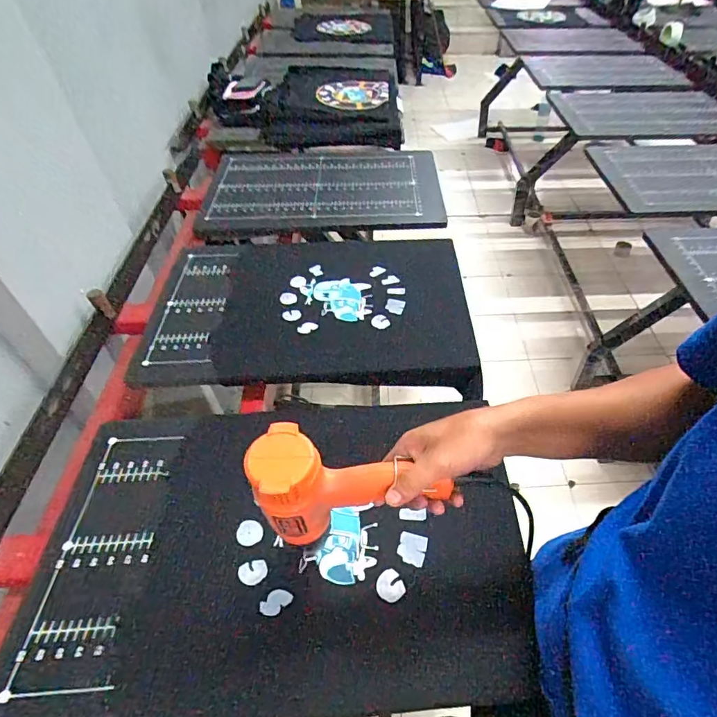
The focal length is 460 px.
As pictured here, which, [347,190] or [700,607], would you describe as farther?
[347,190]

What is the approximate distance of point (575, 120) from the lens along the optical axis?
5.823 feet

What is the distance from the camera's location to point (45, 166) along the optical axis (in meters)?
1.055

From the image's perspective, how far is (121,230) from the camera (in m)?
1.138

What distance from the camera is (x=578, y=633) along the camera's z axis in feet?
1.281

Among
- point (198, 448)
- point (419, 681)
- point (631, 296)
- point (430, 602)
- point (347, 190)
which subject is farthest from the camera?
point (631, 296)

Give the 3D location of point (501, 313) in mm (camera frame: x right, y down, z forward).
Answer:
(735, -223, 2305)

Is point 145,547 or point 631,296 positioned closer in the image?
point 145,547

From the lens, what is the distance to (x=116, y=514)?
0.647 meters

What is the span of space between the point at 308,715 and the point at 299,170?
4.215 ft

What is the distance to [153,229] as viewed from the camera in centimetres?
119.1

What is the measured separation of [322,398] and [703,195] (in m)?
1.224

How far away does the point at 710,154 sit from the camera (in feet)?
4.584

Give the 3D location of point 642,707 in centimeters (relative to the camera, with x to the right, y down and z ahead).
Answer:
(23.9, 29.5, 34.4)

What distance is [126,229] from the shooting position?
113.9 centimetres

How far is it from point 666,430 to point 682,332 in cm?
204.6

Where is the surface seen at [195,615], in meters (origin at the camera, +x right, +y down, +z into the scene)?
(-0.185, 0.299, 0.542)

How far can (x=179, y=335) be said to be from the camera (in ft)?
2.955

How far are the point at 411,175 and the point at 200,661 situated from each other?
1203 millimetres

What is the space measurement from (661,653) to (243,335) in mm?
764

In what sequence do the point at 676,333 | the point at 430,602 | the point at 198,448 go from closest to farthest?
the point at 430,602 → the point at 198,448 → the point at 676,333

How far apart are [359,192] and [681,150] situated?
107.2 cm

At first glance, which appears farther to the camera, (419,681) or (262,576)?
(262,576)
